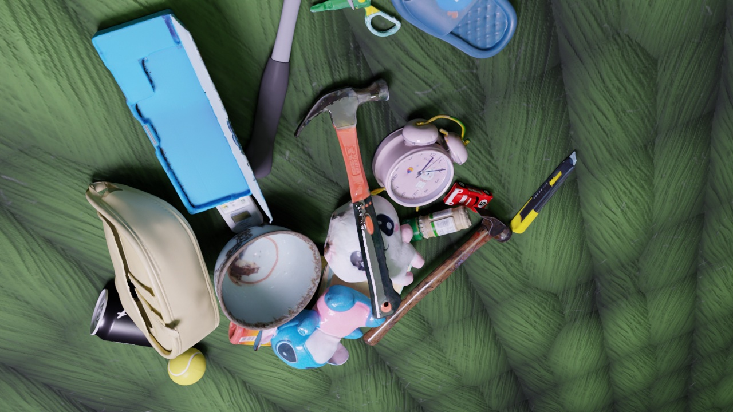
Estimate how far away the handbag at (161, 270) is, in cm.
71.0
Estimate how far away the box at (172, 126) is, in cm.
60.1
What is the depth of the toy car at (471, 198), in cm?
86.7
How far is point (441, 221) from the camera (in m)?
0.838
